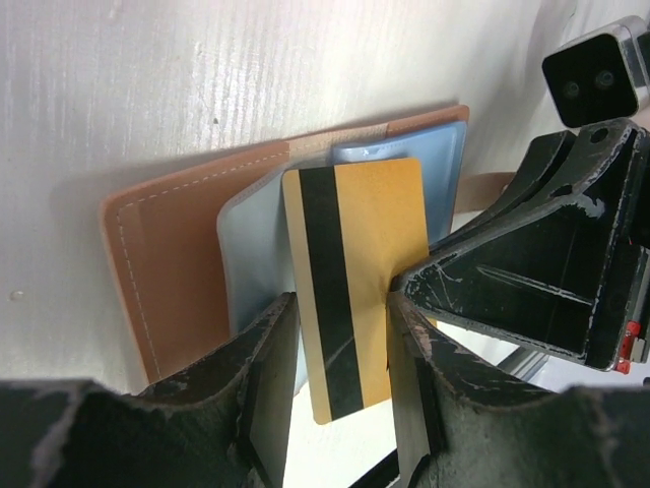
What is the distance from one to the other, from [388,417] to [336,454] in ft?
0.175

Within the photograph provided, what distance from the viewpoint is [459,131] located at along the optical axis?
18.8 centimetres

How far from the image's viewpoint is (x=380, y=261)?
151 millimetres

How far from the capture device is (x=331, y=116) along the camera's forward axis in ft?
0.472

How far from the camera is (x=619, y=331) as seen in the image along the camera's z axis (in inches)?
6.16

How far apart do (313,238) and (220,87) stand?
52mm

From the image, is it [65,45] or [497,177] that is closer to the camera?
[65,45]

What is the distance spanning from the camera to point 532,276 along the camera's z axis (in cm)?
16.9

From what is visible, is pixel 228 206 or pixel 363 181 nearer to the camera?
pixel 228 206

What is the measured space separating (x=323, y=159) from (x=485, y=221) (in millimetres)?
74

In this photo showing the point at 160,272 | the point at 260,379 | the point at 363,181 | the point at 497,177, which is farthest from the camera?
the point at 497,177

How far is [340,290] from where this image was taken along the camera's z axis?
146mm

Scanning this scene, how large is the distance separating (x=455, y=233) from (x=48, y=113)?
0.138 m

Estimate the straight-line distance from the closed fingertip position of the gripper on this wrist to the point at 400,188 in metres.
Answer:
0.044

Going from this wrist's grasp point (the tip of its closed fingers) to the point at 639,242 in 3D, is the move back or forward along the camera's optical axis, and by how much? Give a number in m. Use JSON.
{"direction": "forward", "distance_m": 0.024}

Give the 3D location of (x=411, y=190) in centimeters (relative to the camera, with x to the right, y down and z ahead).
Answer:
(3.1, -1.9, 15.6)

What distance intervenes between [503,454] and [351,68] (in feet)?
0.410

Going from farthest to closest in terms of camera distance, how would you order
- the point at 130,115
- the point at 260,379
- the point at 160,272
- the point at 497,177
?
the point at 497,177, the point at 160,272, the point at 130,115, the point at 260,379

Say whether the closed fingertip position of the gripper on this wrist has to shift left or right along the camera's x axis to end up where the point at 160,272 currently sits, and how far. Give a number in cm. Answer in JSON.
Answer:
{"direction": "left", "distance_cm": 5.0}

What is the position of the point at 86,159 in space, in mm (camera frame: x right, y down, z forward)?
(-51, -18, 97)

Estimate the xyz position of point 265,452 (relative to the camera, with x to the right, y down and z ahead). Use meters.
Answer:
(-0.011, 0.039, 0.082)

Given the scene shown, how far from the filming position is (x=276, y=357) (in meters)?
0.100

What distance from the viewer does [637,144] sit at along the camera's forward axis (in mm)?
168

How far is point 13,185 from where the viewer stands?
0.089 meters

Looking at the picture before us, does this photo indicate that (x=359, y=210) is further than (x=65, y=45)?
Yes

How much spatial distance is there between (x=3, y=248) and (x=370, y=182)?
100 millimetres

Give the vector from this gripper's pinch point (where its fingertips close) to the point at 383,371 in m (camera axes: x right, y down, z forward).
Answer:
(0.015, 0.027, 0.008)
